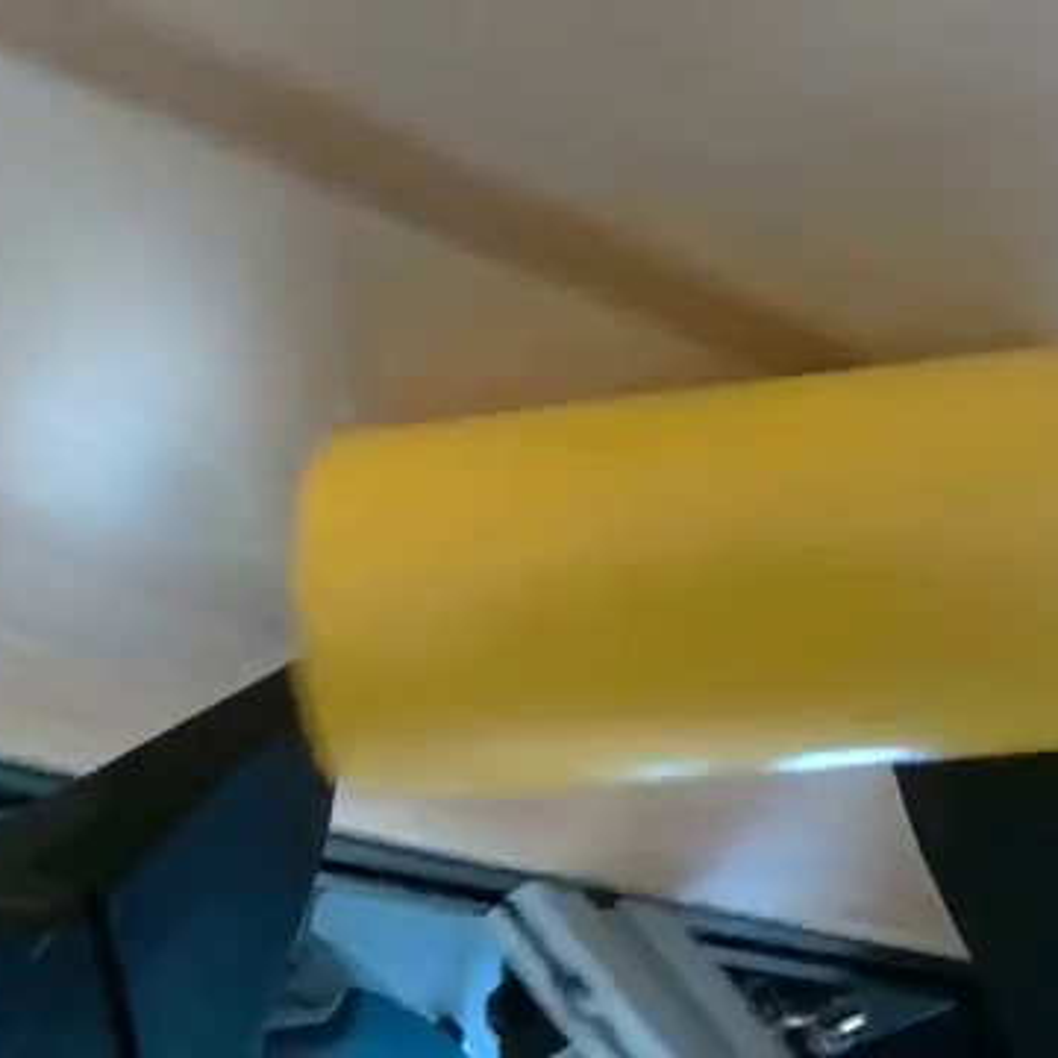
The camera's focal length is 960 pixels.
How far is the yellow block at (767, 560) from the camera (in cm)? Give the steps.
Physical size ≈ 3.1 cm
Edges: (752, 383), (785, 769)
Size in pixels = sqrt((785 - 752)^2 + (769 - 383)^2) = 387 px
Distance from the camera = focal length * physical size / size in pixels = 960 * 3.1 / 387 = 7.7 cm
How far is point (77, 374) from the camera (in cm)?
8.4
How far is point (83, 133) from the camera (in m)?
0.068
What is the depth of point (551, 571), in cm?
7.1
